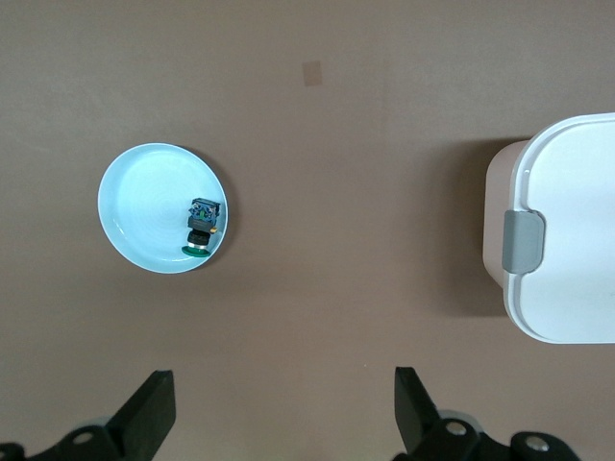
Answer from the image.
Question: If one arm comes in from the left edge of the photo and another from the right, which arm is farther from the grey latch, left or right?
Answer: left

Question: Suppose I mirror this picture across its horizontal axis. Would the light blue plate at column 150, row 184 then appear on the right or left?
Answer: left

